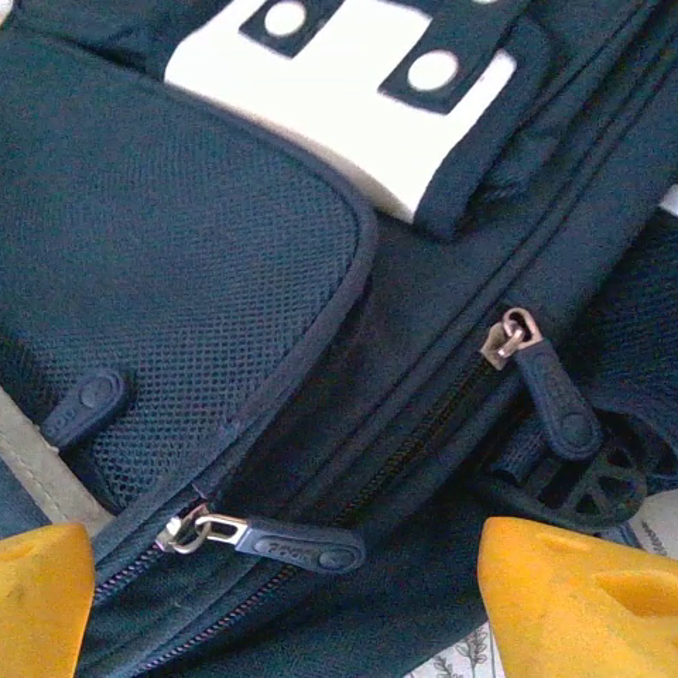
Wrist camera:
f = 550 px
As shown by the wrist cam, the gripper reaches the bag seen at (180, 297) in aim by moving up.
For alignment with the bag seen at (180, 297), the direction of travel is left.
